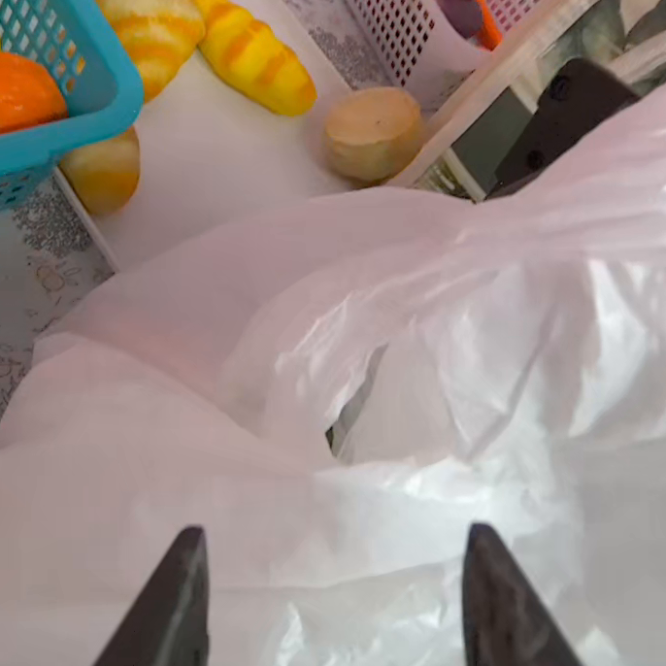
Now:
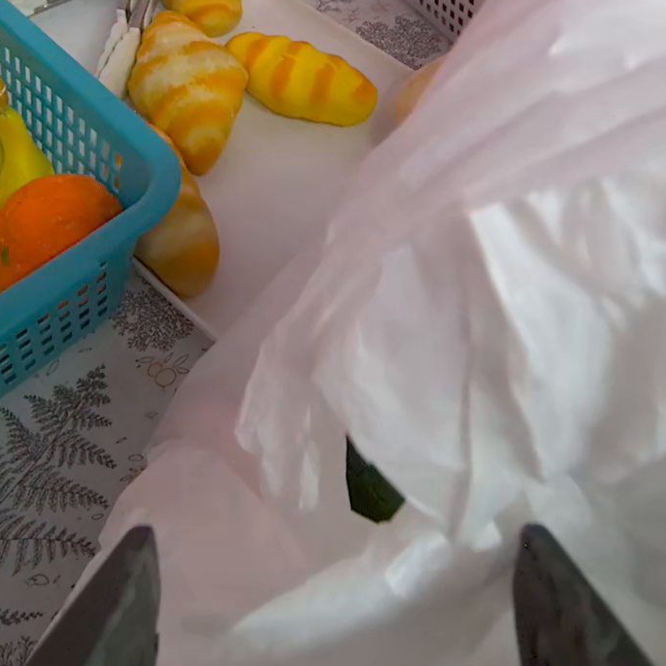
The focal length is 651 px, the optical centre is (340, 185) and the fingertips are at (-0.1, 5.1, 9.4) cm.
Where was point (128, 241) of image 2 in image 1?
[72, 145]
